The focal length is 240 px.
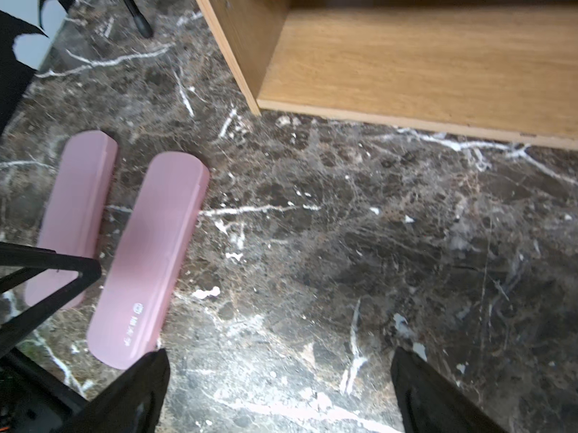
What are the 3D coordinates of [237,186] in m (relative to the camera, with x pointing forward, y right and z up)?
(0.268, -0.057, 0.031)

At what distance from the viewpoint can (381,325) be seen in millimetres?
204

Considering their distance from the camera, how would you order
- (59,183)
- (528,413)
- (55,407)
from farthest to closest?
(59,183)
(55,407)
(528,413)

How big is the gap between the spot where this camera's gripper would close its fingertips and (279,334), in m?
0.134

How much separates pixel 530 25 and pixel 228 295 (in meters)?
0.347

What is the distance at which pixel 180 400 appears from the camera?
0.731ft

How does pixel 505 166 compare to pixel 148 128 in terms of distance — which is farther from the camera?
pixel 148 128

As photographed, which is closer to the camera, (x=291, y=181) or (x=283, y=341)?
(x=283, y=341)

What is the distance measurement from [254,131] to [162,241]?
0.152m

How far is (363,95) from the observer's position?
23.9 cm

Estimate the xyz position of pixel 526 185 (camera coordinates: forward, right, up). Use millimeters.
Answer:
(208, 192, 23)

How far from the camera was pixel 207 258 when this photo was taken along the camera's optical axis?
0.254 metres

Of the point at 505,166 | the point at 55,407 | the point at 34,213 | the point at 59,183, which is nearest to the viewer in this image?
the point at 505,166

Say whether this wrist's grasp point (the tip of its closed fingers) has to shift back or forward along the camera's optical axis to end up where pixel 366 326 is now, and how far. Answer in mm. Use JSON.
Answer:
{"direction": "forward", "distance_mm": 112}

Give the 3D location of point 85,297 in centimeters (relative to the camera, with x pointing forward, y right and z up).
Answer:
(27.8, -24.5, -9.1)

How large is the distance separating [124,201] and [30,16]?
41.8cm

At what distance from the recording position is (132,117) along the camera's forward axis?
0.336 metres

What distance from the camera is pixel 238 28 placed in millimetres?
210

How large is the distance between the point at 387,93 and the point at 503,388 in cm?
23.5

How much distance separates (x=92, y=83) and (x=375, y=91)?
1.414ft

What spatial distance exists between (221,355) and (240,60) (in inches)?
10.11

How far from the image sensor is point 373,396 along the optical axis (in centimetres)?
19.3

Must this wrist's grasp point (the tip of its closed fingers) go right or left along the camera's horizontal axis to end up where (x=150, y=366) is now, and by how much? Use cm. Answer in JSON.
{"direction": "left", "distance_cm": 4.3}

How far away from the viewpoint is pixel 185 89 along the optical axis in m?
0.326

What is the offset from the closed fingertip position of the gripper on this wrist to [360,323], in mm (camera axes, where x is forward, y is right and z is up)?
(114, 64, -32)

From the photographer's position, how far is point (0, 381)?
0.250 meters
